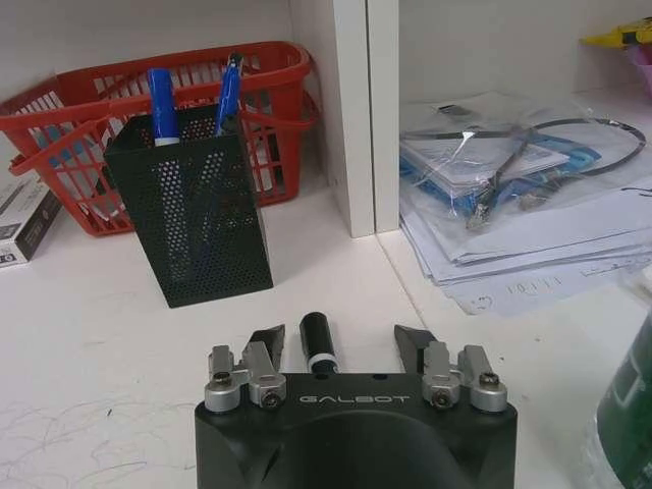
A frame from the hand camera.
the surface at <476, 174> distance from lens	29.1 cm
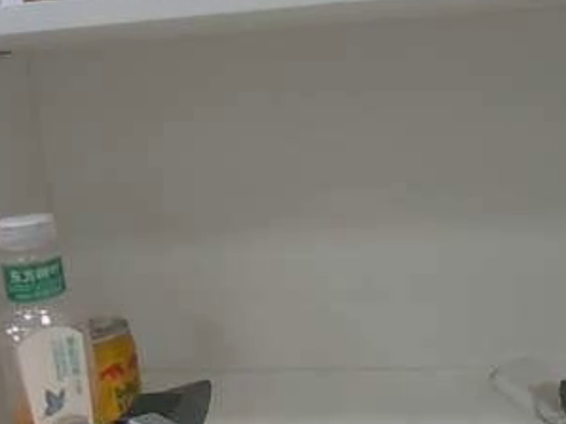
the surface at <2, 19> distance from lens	47.7 cm
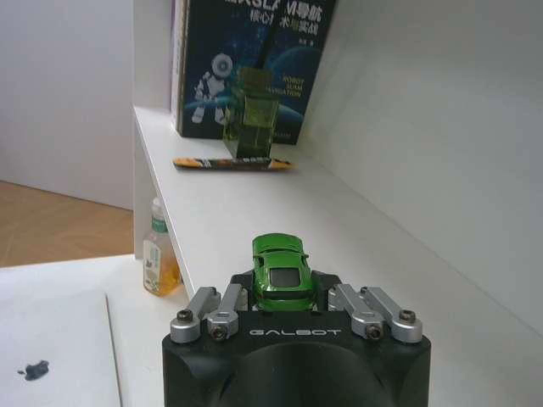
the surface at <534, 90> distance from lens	24.6 cm
